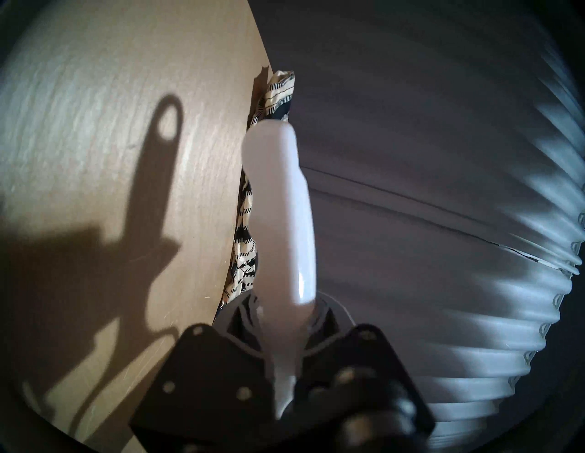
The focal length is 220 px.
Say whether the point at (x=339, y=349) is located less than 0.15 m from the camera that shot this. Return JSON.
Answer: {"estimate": true}
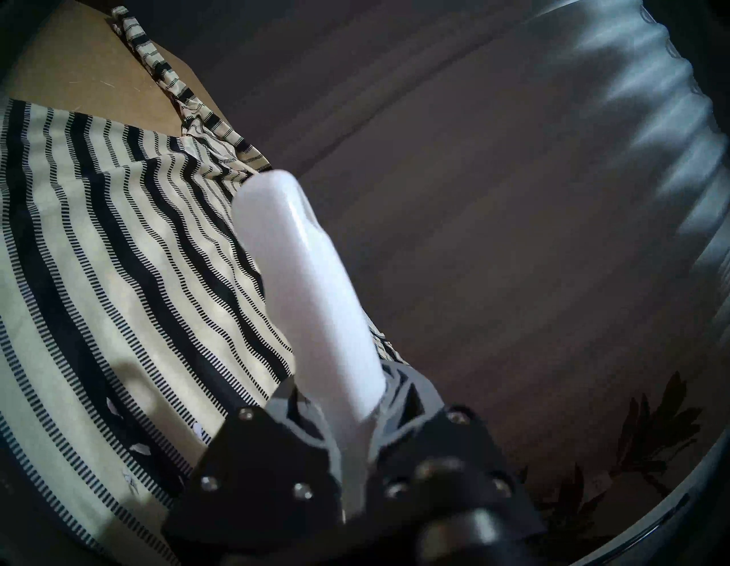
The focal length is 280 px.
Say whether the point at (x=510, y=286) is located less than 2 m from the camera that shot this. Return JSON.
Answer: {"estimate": true}
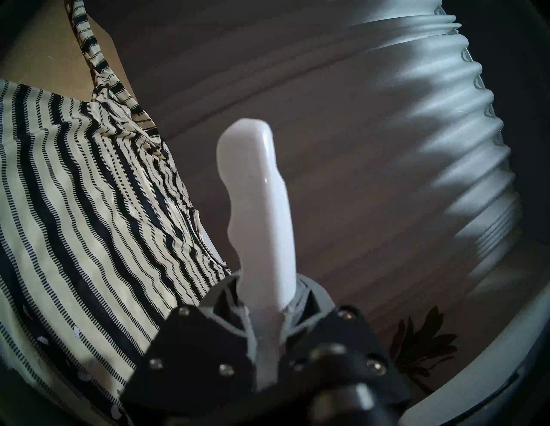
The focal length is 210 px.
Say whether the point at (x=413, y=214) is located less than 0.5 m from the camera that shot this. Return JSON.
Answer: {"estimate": false}
